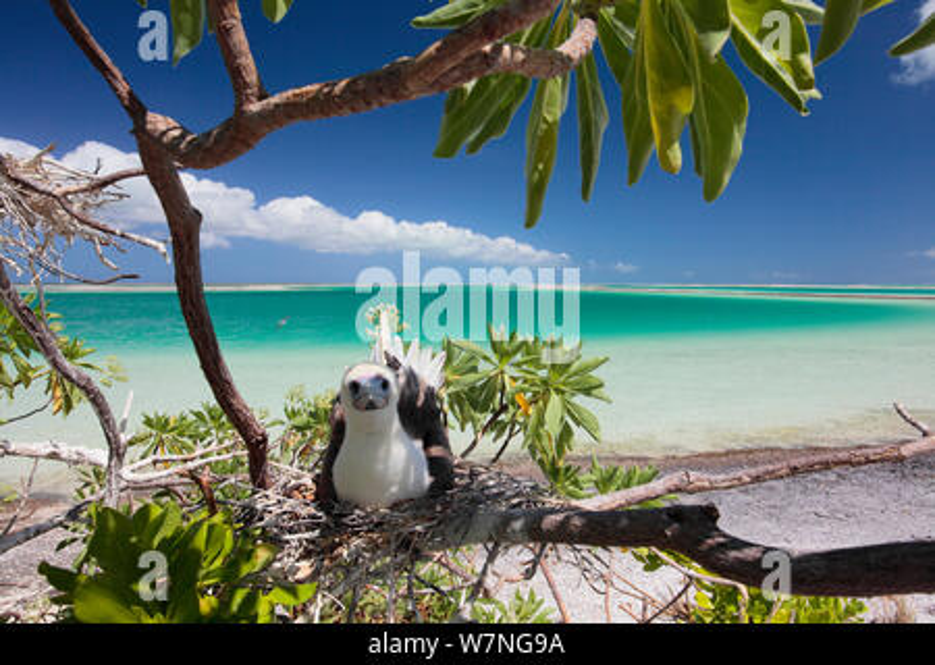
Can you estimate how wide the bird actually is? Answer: It measures about 172 mm.
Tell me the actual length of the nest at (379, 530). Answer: It's about 433 mm long.
